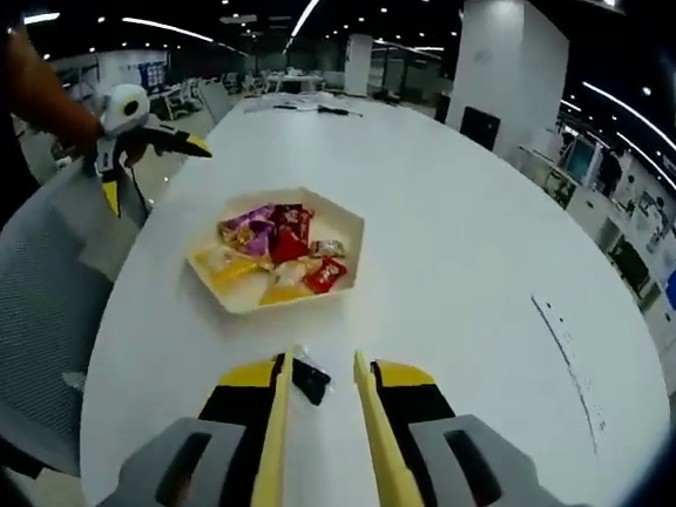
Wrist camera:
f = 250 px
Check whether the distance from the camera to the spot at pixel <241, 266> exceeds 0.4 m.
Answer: no
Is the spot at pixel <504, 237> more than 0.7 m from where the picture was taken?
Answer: no
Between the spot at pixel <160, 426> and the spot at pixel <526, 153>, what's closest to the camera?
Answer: The nearer to the camera, of the spot at pixel <160, 426> and the spot at pixel <526, 153>, is the spot at pixel <160, 426>.
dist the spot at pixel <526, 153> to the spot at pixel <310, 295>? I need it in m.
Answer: Between the spot at pixel <526, 153> and the spot at pixel <310, 295>, the distance is 2.850 m.
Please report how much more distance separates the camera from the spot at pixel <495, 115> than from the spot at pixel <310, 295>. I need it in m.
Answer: Taking the spot at pixel <310, 295> as the reference, the spot at pixel <495, 115> is farther away by 1.740 m.
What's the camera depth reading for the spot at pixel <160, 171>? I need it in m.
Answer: The camera sees the spot at pixel <160, 171> at a depth of 2.255 m.
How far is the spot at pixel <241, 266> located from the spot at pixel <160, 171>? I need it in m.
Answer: The Euclidean distance from the spot at pixel <241, 266> to the spot at pixel <160, 171> measures 2.986 m.
